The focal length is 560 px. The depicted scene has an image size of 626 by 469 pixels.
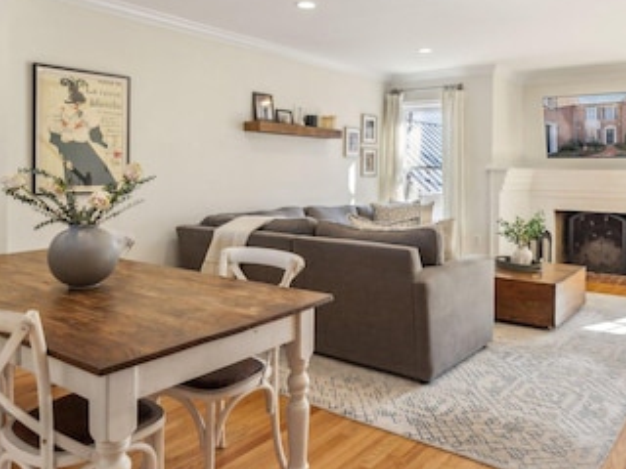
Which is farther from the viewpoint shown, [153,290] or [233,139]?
[233,139]

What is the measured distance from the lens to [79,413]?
1845 mm

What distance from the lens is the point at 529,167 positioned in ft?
21.3

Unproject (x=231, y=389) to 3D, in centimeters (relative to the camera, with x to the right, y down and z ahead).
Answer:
(-27, 53, 207)

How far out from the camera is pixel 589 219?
6236mm

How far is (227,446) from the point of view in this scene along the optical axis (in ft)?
8.65

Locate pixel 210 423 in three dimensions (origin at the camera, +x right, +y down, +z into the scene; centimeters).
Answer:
(-34, 64, 205)

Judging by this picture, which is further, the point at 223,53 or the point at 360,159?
the point at 360,159

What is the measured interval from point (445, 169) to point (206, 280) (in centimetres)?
457

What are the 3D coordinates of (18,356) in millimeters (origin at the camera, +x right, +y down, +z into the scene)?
(-800, 324, 1661)

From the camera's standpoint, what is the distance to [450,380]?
10.6 ft

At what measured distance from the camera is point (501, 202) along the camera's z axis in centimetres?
605

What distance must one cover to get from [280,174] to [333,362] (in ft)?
7.75

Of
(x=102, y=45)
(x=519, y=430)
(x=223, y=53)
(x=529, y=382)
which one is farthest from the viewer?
(x=223, y=53)

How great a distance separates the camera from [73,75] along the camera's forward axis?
147 inches

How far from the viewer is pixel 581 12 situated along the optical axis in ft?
12.3

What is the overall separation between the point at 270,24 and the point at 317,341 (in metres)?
2.50

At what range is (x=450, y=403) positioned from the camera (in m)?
2.95

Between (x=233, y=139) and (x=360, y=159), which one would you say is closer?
(x=233, y=139)

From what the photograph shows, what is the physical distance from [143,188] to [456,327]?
8.01ft

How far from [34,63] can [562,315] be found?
4.12m

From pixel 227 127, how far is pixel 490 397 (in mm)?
3060

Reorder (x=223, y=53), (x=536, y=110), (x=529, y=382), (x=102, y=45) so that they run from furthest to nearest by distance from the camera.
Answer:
(x=536, y=110), (x=223, y=53), (x=102, y=45), (x=529, y=382)
